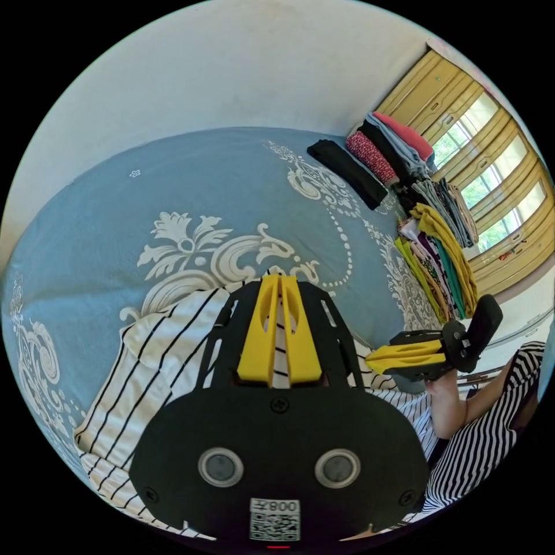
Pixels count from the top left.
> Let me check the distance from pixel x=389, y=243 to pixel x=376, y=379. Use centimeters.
39.6
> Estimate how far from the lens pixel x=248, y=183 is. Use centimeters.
29.7
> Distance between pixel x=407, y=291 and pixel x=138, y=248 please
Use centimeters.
60.8
